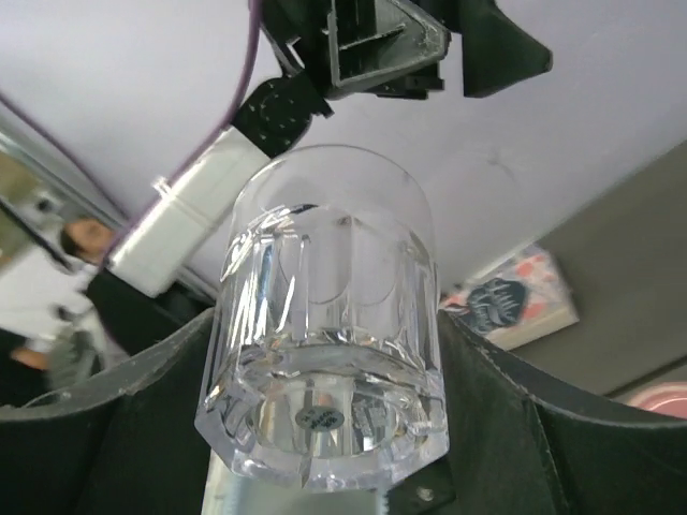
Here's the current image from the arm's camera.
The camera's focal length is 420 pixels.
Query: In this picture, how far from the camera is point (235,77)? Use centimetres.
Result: About 62.1 cm.
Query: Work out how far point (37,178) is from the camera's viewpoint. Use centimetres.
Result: About 66.7 cm.
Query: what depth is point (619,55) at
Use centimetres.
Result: About 60.9 cm.
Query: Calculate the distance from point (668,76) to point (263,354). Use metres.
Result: About 0.785 m.
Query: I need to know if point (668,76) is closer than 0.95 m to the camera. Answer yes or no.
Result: Yes.
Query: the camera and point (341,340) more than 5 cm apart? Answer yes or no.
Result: Yes.
